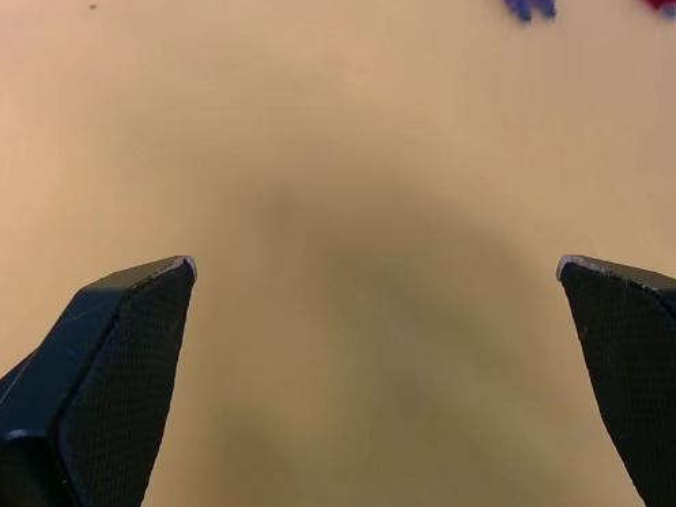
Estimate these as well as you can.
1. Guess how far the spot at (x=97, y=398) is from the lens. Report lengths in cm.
6
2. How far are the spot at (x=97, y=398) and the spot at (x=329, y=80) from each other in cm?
15
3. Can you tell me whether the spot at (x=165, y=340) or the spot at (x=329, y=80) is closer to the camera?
spot at (x=165, y=340)
